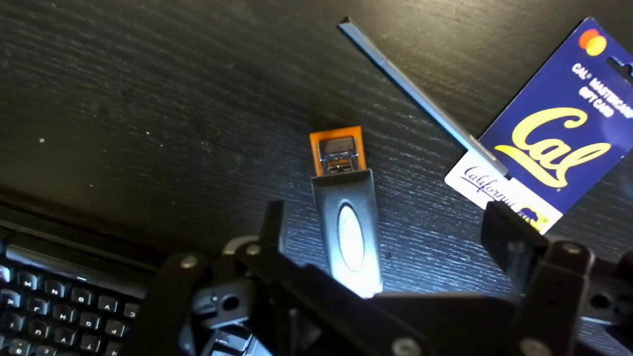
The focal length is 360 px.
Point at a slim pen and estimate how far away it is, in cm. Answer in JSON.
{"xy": [420, 96], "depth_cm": 23.7}
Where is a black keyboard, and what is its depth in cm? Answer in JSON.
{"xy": [65, 317], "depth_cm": 27.0}
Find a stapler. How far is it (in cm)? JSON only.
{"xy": [346, 223], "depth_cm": 18.7}
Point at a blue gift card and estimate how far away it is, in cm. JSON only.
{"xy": [549, 133], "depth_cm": 25.0}
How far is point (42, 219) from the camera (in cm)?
27.2
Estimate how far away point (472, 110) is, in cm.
24.8
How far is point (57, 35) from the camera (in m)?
0.233
